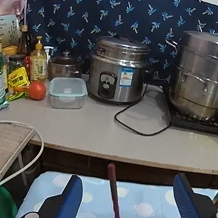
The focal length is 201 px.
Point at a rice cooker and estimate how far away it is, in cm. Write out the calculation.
Pixel: (118, 73)
Edge pixels: (89, 67), (145, 74)
Span in pixels = √((145 - 89)² + (74 - 67)²) = 56 px
True span ≈ 22.8 cm
Distance = focal length · true span / span in pixels = 201 · 22.8 / 56 = 81.8 cm
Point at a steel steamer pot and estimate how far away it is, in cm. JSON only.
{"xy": [208, 77], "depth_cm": 65.9}
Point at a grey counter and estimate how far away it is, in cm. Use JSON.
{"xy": [126, 142], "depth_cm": 63.6}
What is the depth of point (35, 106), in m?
0.726
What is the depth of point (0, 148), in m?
0.455
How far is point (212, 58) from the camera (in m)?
0.625
